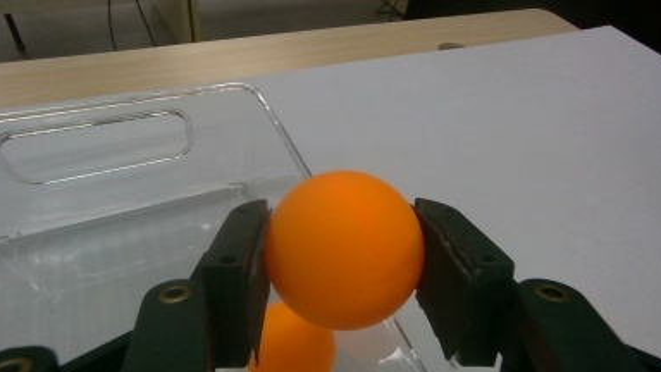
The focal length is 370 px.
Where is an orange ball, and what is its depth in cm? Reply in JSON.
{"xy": [343, 247], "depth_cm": 7.0}
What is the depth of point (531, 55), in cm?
42.6
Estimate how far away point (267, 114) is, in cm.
18.1
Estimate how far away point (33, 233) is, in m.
0.212
